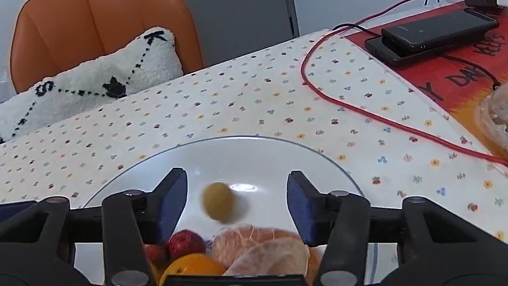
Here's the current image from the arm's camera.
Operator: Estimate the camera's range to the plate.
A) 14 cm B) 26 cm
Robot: B
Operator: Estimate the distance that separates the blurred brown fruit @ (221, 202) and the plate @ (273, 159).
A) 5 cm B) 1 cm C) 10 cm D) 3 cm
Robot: A
